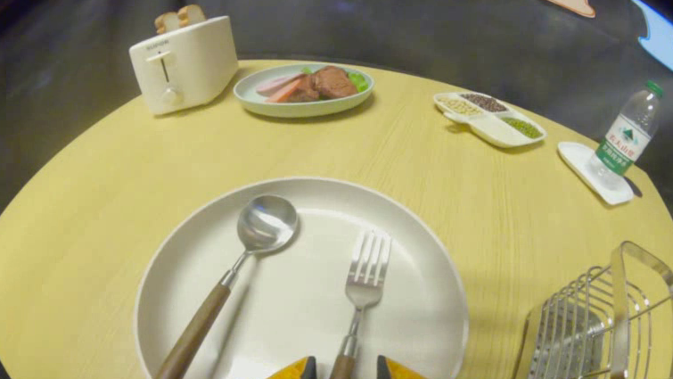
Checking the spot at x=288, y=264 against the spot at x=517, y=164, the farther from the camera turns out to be the spot at x=517, y=164.
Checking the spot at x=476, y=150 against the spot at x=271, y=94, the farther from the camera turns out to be the spot at x=271, y=94.
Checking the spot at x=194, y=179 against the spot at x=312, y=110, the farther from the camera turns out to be the spot at x=312, y=110.
